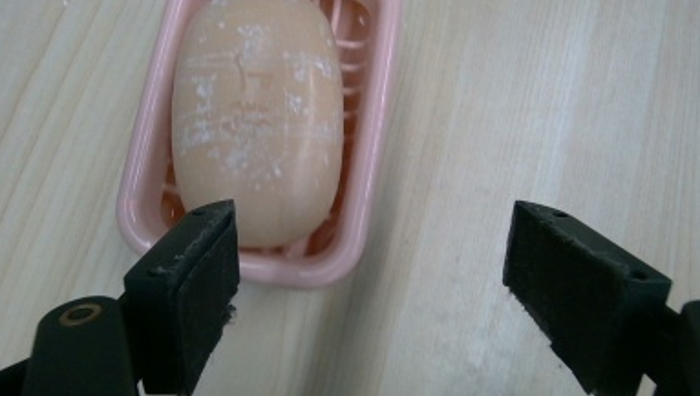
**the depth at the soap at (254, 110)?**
Around 0.123 m.

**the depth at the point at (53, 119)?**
Around 0.168 m.

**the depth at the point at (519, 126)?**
Around 0.170 m.

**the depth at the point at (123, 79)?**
Around 0.171 m.

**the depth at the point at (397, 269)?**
Around 0.161 m.

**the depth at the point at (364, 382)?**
Around 0.154 m.

